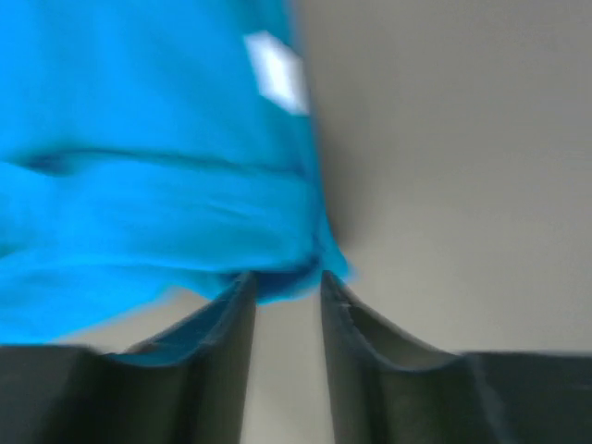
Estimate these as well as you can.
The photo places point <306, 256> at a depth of 185 mm.
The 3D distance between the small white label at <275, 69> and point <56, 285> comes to 189 mm.
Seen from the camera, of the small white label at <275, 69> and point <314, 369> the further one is point <314, 369>.
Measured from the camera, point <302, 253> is 185 mm away.
